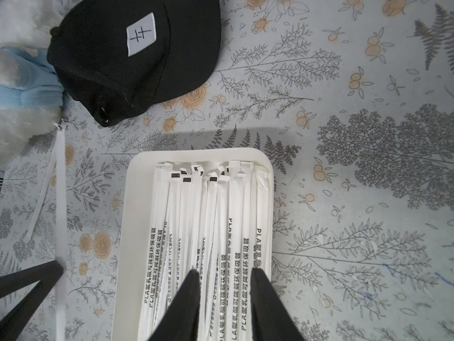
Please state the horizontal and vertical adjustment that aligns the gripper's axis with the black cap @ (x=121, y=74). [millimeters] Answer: Move 139 millimeters to the left and 82 millimeters up.
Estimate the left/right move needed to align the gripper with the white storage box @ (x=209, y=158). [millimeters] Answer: 20 millimeters to the left, more or less.
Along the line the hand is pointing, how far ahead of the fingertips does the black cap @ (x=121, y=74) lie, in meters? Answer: Still 0.214 meters.
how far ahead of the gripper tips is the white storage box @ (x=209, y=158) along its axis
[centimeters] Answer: 14.8 centimeters in the pointing direction.
